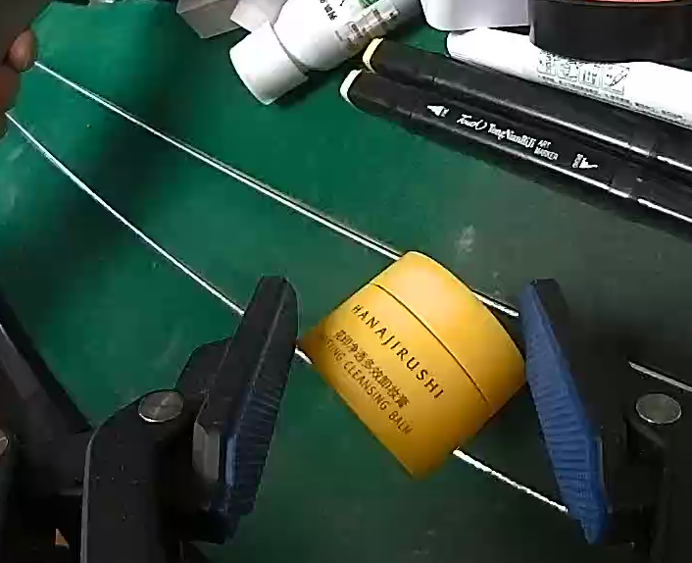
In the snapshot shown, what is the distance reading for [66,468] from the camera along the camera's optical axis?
0.248 ft

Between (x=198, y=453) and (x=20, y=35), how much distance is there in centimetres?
21.1

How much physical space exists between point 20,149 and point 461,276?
0.319 meters

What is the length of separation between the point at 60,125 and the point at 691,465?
14.76 inches

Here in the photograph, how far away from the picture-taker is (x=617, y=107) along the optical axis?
0.162m

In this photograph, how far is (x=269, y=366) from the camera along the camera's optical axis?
0.100 m

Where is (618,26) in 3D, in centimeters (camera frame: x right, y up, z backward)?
(7.4, 6.7, -14.1)

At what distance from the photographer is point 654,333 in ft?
0.513

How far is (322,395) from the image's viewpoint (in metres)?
0.202

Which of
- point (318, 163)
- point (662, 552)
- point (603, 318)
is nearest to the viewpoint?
point (662, 552)

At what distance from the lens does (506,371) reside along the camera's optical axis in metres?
0.115

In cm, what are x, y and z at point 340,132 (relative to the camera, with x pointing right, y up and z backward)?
(-0.2, 5.8, -23.3)

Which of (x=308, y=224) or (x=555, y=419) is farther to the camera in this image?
(x=308, y=224)

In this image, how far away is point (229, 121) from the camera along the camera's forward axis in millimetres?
267

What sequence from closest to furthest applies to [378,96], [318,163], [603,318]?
[603,318]
[378,96]
[318,163]

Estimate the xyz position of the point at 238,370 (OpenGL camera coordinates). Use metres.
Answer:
(-0.017, -0.014, -0.093)

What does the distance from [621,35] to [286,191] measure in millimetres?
140

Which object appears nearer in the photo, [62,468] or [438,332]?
[62,468]

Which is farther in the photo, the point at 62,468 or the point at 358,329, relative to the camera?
the point at 358,329

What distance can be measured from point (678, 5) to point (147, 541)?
6.70 inches

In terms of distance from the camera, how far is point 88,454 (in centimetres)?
7.3

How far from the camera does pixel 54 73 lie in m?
0.377

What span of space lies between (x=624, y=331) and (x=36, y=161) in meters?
0.341
